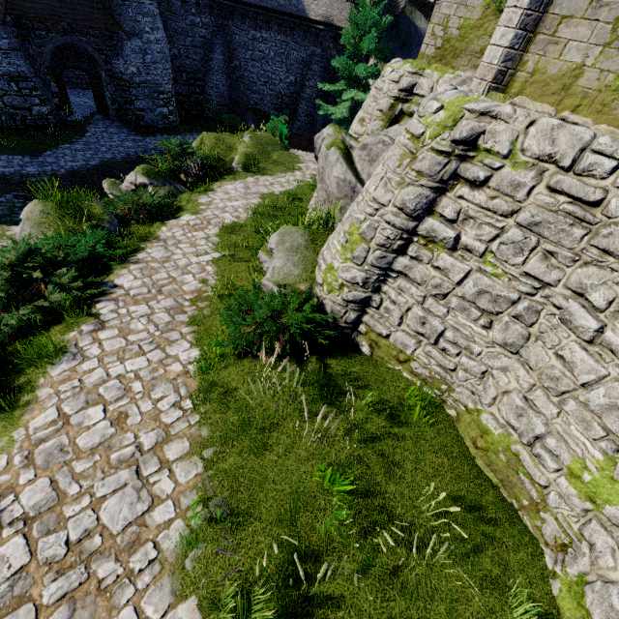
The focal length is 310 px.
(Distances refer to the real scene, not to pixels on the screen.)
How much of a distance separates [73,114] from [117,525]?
2819cm

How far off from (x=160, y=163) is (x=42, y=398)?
10.0m

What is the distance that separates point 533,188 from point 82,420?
6.91m

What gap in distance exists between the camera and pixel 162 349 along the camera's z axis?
18.5ft

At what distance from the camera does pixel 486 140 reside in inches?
168

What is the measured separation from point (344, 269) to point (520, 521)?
15.6 feet

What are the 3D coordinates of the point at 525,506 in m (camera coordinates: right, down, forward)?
(3.13, 2.85, 4.48)

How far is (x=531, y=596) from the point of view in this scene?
382cm

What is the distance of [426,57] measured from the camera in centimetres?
753

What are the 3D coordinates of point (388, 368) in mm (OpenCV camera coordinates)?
(1571, 1166, 6168)

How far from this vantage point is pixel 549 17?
3.80 metres

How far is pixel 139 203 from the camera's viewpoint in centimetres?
1004

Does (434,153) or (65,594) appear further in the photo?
(434,153)

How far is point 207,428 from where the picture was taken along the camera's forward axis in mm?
4566

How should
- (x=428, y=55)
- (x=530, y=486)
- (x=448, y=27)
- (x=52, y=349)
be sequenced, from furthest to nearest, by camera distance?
(x=428, y=55), (x=448, y=27), (x=52, y=349), (x=530, y=486)

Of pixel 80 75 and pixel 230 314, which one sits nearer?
pixel 230 314

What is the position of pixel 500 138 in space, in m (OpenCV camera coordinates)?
(2.57, -2.30, 4.17)

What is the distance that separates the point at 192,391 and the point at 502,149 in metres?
5.73

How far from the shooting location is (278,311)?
19.3ft

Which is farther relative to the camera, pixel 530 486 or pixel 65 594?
pixel 530 486

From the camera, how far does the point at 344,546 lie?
12.6ft

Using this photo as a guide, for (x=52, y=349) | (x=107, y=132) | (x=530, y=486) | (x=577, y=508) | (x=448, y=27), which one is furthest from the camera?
(x=107, y=132)

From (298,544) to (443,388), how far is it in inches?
138
